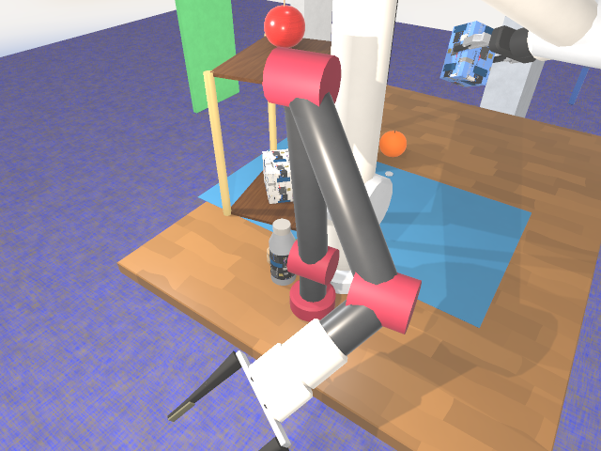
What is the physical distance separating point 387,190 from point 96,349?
140.9cm

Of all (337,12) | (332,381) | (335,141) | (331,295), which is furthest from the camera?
(331,295)

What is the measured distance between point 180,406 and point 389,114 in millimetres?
1099

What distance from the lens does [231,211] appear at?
3.100ft

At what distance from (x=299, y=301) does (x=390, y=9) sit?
0.445 metres

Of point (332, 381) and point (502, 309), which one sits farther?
point (502, 309)

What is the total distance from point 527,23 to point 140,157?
2495 mm

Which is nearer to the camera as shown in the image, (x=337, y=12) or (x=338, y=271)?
(x=337, y=12)

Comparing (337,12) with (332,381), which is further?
(332,381)

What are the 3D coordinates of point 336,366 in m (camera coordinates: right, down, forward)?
(0.037, 0.145, 0.441)

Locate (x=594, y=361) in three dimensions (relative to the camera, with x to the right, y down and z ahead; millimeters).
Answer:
(1086, 500, 1587)

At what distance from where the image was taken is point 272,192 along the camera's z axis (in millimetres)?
948

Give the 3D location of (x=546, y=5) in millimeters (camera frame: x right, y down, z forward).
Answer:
(332, -298, 581)

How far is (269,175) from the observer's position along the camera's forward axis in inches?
36.17

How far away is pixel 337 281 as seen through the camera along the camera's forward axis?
0.749 meters

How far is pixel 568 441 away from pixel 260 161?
1302mm

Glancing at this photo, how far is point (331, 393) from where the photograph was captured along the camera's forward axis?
2.048 feet

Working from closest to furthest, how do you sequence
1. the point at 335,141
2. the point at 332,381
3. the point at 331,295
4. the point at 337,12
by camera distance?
1. the point at 335,141
2. the point at 337,12
3. the point at 332,381
4. the point at 331,295

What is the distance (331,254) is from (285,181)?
0.327 m

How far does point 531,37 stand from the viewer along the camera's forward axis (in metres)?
0.728

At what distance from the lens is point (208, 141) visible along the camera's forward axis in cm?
287.8

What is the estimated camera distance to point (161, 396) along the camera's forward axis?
1479 mm

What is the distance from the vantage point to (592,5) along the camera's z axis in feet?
2.036
